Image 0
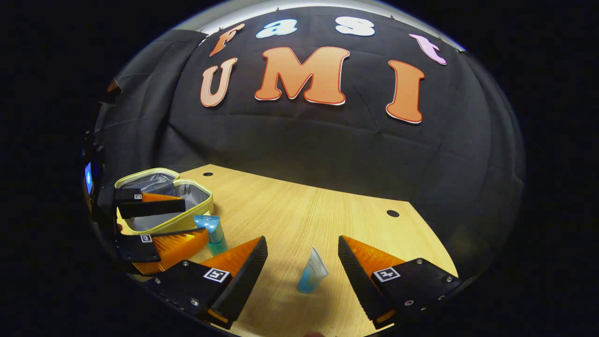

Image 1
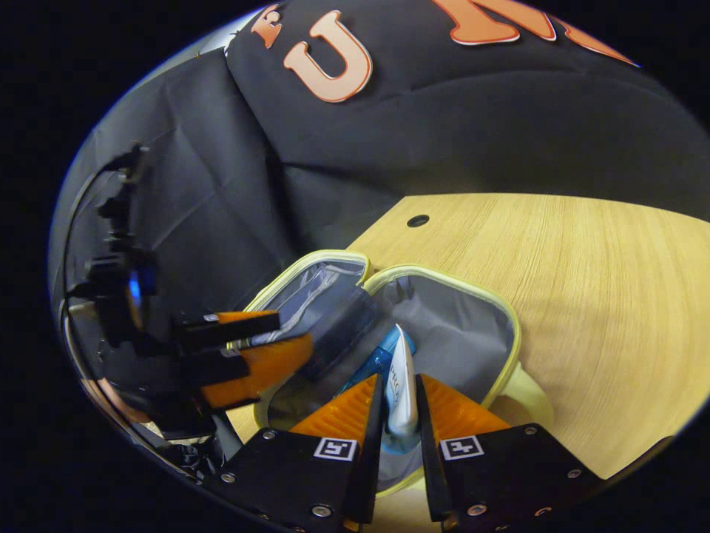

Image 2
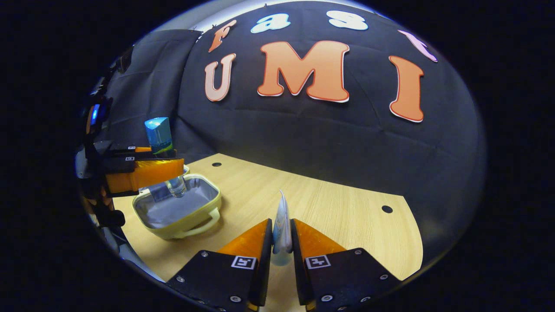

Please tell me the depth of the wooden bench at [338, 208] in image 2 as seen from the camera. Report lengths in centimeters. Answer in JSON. {"value_cm": 41.7}
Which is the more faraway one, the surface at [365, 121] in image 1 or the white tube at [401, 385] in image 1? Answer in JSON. {"value": "surface at [365, 121] in image 1"}
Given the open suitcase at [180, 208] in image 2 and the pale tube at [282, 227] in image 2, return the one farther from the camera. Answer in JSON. {"value": "open suitcase"}
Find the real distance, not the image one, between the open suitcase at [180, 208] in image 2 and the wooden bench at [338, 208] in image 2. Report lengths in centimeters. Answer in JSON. {"value_cm": 53.1}
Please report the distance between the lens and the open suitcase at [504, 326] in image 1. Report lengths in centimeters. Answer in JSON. {"value_cm": 18.6}
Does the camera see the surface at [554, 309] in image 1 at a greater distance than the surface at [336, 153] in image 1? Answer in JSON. {"value": false}
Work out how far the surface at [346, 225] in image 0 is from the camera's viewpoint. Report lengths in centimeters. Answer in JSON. {"value_cm": 39.1}
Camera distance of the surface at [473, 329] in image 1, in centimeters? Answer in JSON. {"value_cm": 23.7}
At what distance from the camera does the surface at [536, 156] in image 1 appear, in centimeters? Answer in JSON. {"value_cm": 27.9}
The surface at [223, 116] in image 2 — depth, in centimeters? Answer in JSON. {"value_cm": 64.2}
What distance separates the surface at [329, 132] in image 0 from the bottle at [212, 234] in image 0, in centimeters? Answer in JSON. {"value_cm": 48.3}
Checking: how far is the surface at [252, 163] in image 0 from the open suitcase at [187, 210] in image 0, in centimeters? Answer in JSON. {"value_cm": 42.9}
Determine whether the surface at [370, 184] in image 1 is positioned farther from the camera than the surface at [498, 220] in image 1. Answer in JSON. {"value": true}
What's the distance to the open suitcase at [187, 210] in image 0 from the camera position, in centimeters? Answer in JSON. {"value_cm": 25.3}
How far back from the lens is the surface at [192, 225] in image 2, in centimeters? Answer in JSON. {"value_cm": 27.5}
